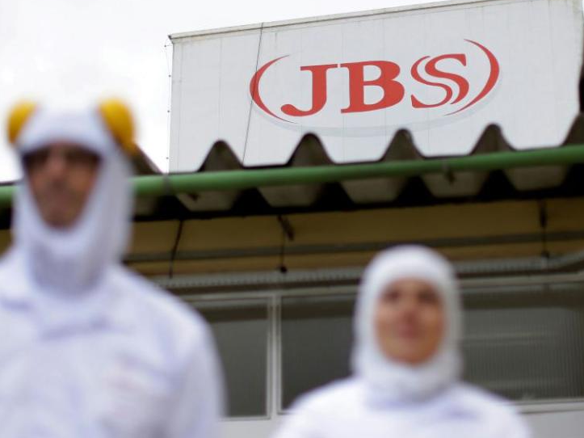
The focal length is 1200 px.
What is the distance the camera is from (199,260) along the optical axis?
6726 mm

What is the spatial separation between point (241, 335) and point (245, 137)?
9464 millimetres

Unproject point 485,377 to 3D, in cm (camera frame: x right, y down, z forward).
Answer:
(102, 83, 634)

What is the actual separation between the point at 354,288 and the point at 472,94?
929cm

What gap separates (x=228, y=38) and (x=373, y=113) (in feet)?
7.51

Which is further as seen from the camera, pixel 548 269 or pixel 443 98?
pixel 443 98

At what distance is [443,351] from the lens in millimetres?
2892

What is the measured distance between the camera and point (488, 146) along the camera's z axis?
568cm

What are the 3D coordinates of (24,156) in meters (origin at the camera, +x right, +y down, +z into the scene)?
(-0.58, -0.14, 2.58)

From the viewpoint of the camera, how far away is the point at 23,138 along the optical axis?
101 inches

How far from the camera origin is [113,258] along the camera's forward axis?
102 inches

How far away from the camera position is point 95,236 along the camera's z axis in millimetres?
2474

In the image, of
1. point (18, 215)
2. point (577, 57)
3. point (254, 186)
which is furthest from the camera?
point (577, 57)

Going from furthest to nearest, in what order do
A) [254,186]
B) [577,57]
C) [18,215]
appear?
[577,57], [254,186], [18,215]

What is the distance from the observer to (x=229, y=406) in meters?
6.59

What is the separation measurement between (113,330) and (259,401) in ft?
13.4

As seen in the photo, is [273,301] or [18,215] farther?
[273,301]

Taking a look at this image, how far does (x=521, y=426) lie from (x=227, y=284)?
12.1 ft

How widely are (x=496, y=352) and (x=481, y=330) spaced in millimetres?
141

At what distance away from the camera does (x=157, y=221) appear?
6817 millimetres

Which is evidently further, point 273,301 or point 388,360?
point 273,301

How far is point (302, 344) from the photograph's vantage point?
21.6 feet

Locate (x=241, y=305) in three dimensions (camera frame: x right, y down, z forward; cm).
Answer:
(-28, 49, 676)
